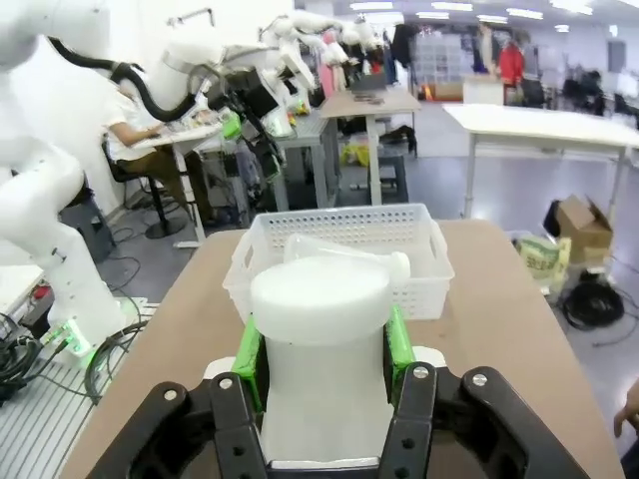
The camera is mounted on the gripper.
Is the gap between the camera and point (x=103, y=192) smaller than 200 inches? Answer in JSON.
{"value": true}
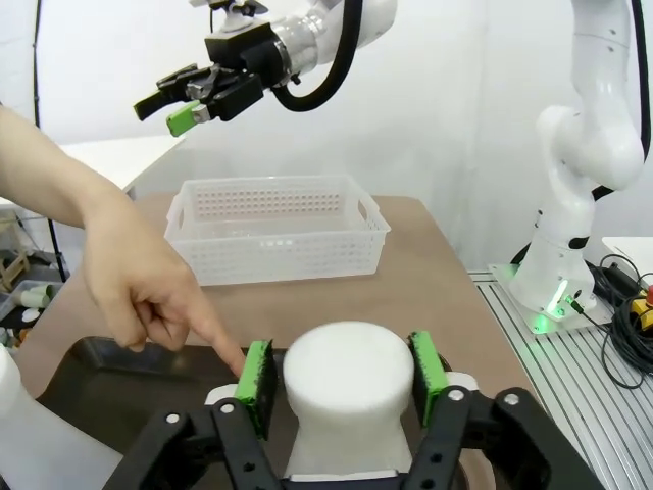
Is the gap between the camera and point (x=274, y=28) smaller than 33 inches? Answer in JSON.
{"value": true}
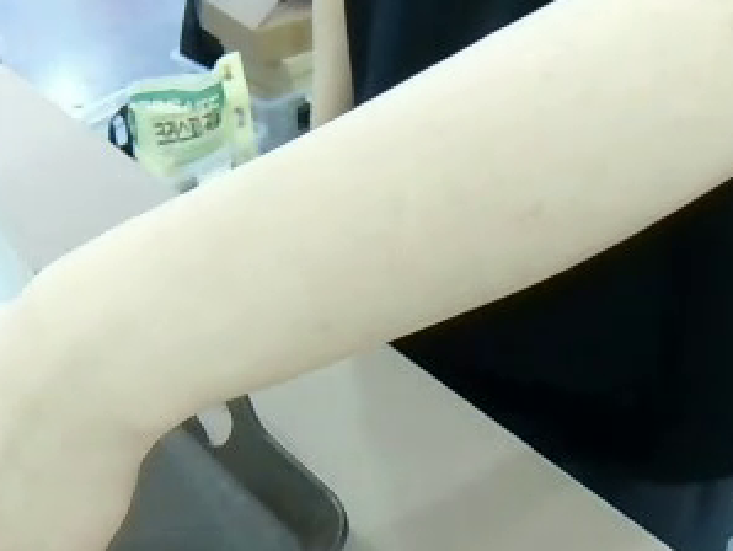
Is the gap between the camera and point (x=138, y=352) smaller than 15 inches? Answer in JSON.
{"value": true}
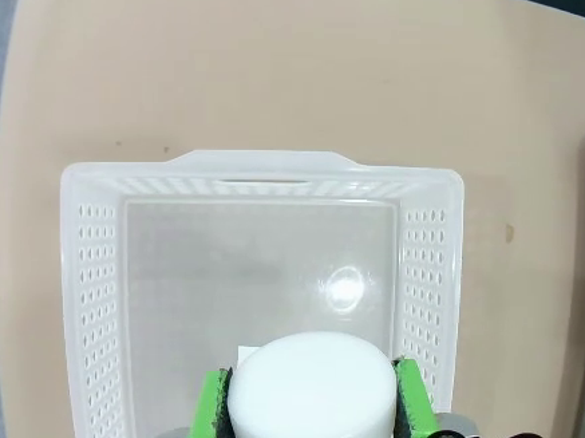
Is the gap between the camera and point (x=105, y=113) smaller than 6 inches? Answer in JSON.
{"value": false}
